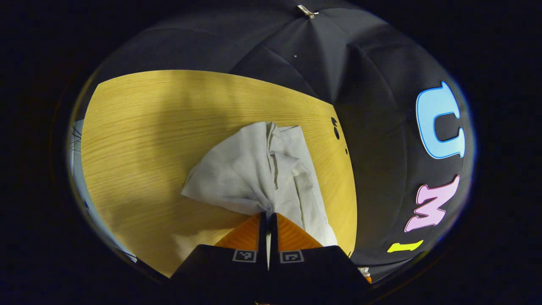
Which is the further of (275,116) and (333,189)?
(333,189)

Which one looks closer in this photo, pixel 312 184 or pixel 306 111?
pixel 312 184

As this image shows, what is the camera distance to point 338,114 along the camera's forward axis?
1.919 feet

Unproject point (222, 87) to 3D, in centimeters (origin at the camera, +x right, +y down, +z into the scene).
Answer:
(-6.3, -10.0, 14.9)

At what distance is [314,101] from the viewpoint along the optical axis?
0.391 m

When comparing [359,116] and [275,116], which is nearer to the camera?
[275,116]

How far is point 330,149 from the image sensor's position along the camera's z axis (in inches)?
15.12

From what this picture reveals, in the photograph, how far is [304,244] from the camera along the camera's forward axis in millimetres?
74

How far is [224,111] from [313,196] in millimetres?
210

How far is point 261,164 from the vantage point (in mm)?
152

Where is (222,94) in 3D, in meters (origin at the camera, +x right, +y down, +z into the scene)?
(-0.061, -0.086, 0.148)

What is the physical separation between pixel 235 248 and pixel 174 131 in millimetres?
121

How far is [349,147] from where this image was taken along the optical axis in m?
0.583

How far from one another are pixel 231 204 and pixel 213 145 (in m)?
0.070

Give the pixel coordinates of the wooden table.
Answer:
(139,140)

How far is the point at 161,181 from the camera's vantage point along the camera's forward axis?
0.086 metres

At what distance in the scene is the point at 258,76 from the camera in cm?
49.0

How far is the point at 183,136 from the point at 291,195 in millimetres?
160
